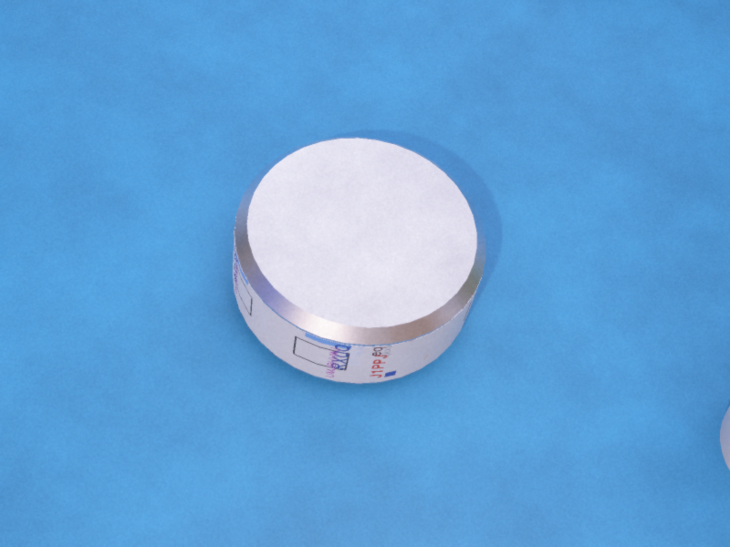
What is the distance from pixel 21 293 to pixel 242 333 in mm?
77

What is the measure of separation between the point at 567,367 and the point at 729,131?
0.142m

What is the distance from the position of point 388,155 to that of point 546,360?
91 mm

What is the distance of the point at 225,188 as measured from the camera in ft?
1.366

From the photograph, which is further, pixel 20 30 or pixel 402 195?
pixel 20 30

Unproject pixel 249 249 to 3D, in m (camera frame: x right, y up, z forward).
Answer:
(-0.037, 0.008, 0.361)

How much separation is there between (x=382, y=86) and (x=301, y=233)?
112 mm

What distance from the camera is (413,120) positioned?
17.55 inches

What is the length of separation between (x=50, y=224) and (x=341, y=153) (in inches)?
4.24

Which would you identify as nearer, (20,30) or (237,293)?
(237,293)

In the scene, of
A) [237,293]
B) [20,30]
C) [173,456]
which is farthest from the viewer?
[20,30]

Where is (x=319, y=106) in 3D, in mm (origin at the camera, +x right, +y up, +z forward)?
(-18, 67, 444)

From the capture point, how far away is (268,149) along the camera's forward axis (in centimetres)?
42.9

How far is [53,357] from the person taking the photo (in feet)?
1.214

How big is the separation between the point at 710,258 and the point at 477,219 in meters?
0.104

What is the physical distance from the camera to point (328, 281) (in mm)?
358

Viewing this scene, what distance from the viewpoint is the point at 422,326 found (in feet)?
1.165

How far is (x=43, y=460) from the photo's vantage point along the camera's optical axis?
35.0 cm

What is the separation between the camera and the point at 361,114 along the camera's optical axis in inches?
17.50

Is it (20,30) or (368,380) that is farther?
(20,30)

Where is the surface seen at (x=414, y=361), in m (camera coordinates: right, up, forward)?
(0.017, -0.029, 0.370)

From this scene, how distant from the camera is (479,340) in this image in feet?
1.291

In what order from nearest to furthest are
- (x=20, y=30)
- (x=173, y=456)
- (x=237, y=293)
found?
(x=173, y=456) < (x=237, y=293) < (x=20, y=30)
